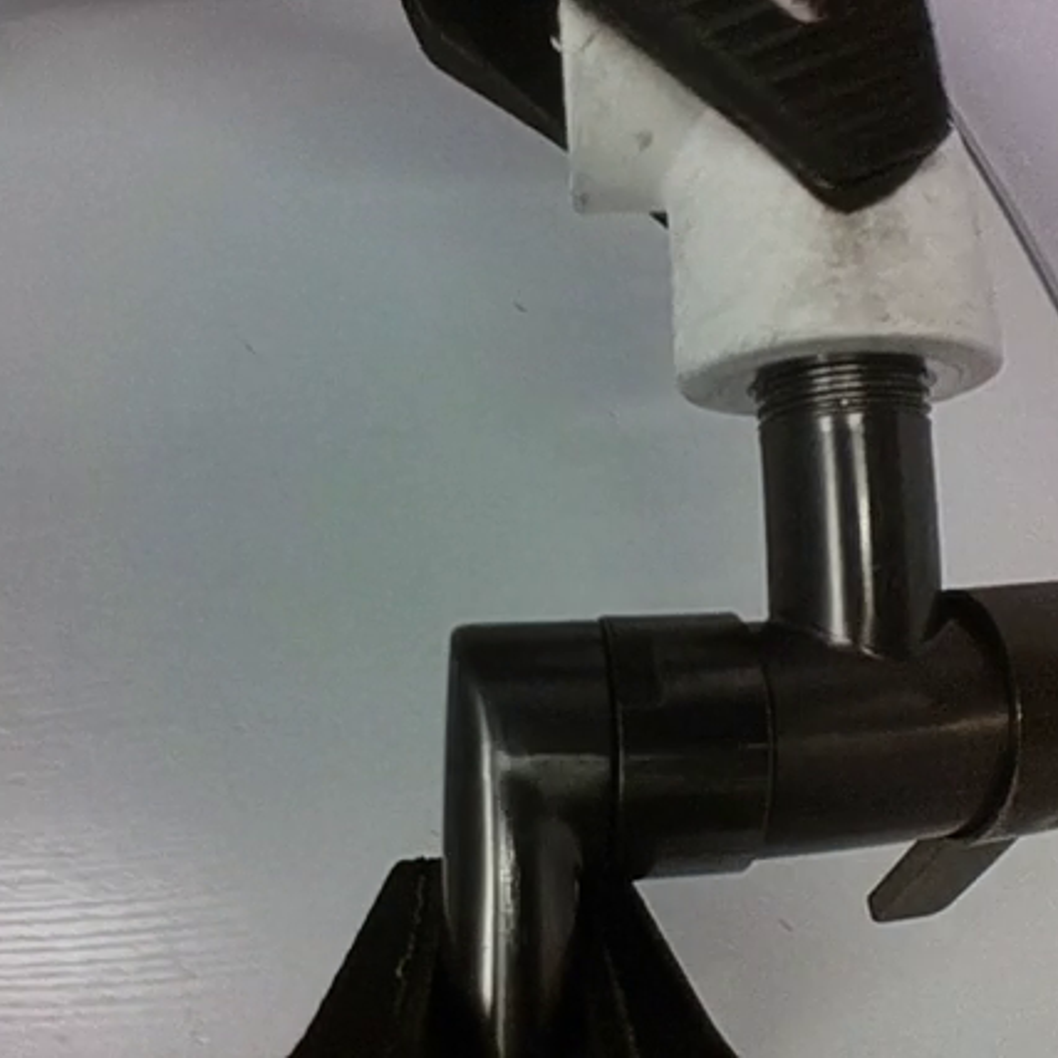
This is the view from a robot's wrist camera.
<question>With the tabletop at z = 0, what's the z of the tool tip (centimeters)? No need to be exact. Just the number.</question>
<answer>19</answer>
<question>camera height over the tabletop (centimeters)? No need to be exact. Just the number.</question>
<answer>30</answer>
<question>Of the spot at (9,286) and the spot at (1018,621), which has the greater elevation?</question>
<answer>spot at (1018,621)</answer>
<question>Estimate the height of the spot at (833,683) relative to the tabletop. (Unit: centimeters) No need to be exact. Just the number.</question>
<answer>23</answer>
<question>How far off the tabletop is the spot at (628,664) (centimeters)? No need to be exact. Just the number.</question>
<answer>22</answer>
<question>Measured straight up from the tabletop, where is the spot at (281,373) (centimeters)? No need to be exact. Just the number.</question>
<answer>0</answer>
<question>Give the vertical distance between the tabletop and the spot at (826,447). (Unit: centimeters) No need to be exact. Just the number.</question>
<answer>23</answer>
